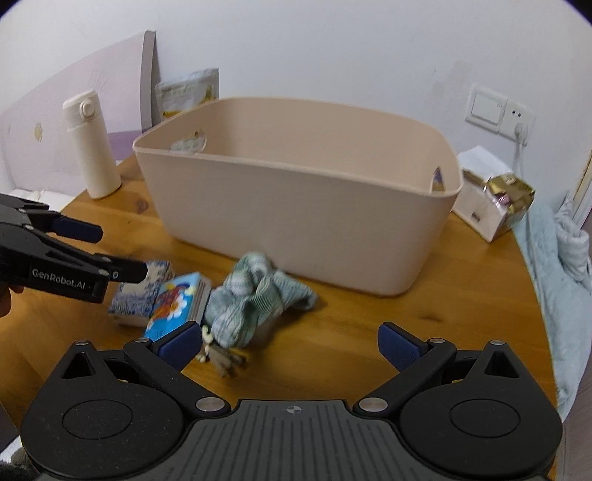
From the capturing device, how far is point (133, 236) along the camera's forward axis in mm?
302

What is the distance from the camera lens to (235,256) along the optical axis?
261 millimetres

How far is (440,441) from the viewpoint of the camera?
0.041m

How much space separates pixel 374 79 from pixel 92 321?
63.3cm

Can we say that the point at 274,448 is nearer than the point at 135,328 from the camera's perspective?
Yes

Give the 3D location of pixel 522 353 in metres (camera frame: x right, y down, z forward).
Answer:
(0.226, 0.092, 0.190)

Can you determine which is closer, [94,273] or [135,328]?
[94,273]

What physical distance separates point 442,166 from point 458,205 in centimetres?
13.0

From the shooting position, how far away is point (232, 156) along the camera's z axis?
38.8 cm

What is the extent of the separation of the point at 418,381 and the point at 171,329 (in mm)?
162

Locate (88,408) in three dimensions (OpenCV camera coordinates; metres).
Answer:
(-0.048, 0.035, 0.045)

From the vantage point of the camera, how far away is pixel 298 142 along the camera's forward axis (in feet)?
1.161

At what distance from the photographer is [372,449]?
0.139ft

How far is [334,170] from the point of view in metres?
0.362

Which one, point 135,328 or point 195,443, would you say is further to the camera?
point 135,328

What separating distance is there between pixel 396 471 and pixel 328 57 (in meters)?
0.643

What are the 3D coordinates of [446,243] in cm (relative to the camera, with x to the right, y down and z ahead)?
(18.5, -2.0, 29.9)

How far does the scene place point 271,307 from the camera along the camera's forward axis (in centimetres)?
19.5

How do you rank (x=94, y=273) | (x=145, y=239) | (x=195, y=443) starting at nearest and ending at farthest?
1. (x=195, y=443)
2. (x=94, y=273)
3. (x=145, y=239)

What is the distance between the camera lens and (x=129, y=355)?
0.075m

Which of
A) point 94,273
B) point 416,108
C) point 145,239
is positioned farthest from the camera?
point 416,108

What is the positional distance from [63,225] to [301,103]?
1.010 ft

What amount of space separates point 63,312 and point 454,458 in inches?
13.14
